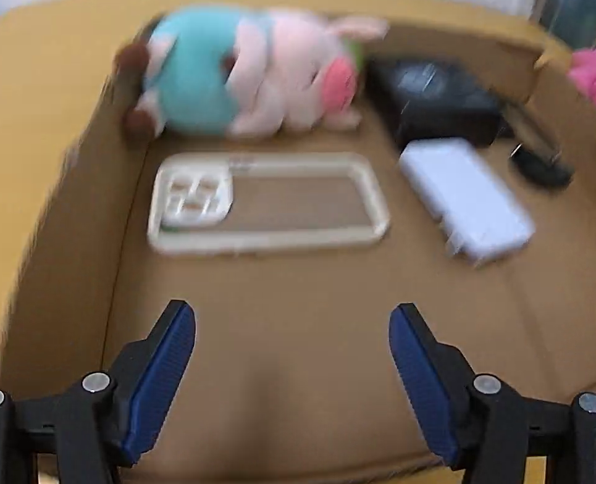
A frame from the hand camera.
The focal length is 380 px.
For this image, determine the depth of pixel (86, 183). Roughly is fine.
approximately 0.17 m
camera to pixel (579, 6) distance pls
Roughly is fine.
approximately 0.66 m
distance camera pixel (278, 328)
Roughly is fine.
approximately 0.20 m
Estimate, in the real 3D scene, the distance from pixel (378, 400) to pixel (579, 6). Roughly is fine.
approximately 1.11 m
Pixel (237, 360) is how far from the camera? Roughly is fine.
approximately 0.19 m
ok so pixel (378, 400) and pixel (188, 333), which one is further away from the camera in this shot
pixel (378, 400)
